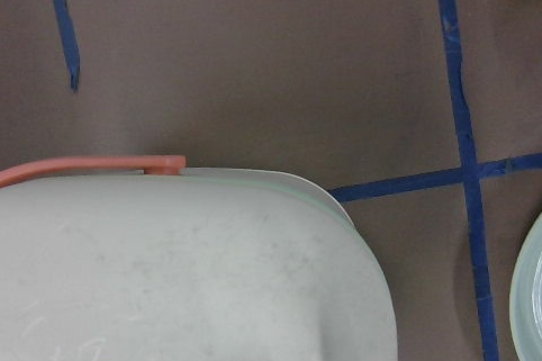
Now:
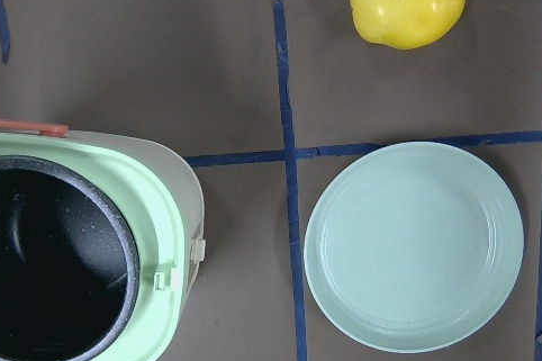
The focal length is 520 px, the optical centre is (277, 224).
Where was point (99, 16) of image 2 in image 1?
[194, 12]
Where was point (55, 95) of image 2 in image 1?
[142, 124]
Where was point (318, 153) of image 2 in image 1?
[512, 167]
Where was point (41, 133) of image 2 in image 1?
[145, 171]
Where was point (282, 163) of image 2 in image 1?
[460, 186]
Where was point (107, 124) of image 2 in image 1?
[212, 156]
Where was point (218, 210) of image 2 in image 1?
hidden
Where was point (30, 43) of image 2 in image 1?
[106, 59]
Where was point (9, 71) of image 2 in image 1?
[80, 99]
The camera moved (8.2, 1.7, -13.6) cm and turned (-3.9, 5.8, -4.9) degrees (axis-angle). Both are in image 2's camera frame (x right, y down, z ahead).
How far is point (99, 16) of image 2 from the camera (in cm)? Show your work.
Match in image 1: (194, 12)
Lens distortion: small
Corrected for the turn = (194, 12) rotated by (3.9, -5.8, 4.9) degrees = (157, -44)
Shift in y = -44 - 16 = -60 px
Pixels from centre = -44 - 224 = -268 px
Depth = (focal length * move down - pixels from centre * move ahead) / shift = (520 * 1.7 - (-268) * (-13.6)) / (-60) = (884 - 3644.8) / (-60) = -2760.8 / (-60) = 46.0 cm
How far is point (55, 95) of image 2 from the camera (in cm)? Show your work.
Match in image 1: (142, 124)
Lens distortion: small
Corrected for the turn = (142, 124) rotated by (3.9, -5.8, 4.9) degrees = (93, 69)
Shift in x = 93 - 55 = 38 px
Pixels from centre = 93 - 277 = -184 px
Depth = (focal length * move right - pixels from centre * move ahead) / shift = (520 * 8.2 - (-184) * (-13.6)) / 38 = (4264 - 2502.4) / 38 = 1761.6 / 38 = 46.4 cm
